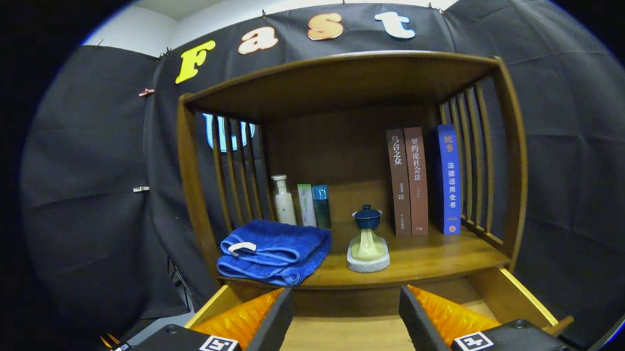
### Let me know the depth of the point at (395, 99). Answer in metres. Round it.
I'd say 0.50m.

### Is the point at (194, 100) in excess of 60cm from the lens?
No

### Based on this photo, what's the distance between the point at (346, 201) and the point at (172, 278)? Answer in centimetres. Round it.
About 120cm, straight-line.

